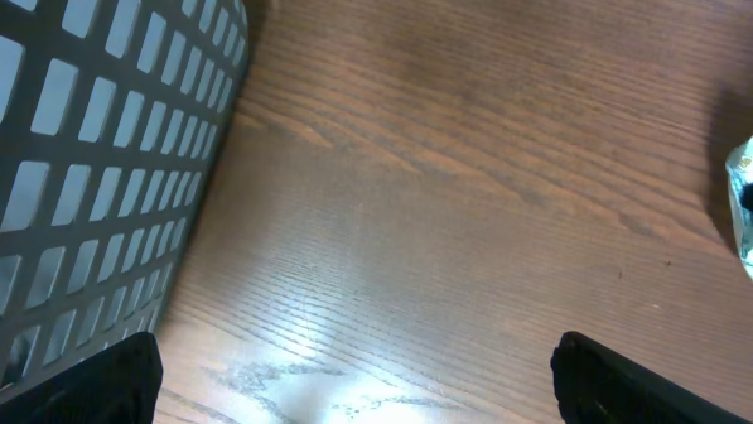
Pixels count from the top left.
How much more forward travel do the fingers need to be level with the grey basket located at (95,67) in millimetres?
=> 96 mm
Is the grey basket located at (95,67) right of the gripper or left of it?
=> left
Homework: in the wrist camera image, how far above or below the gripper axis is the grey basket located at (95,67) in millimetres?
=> up 53 mm
